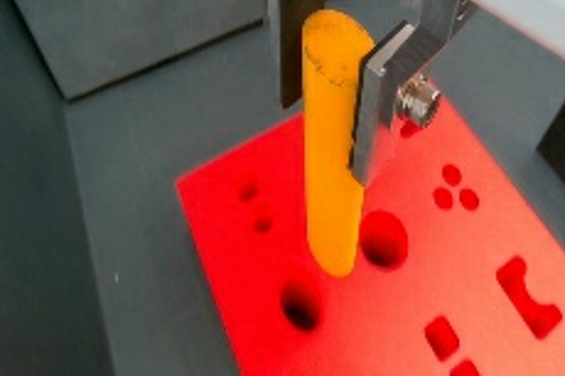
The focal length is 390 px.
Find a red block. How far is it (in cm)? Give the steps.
Position in the image: (394, 313)
Endpoints: (236, 362), (557, 247)
Span in the image = sqrt((557 - 236)**2 + (362 - 247)**2) = 341 px
Real span ~ 23.4 cm
Depth = focal length * real span / span in the image = 390 * 23.4 / 341 = 26.8 cm
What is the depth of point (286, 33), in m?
0.137
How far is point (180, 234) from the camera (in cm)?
32.8
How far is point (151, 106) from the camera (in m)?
0.388
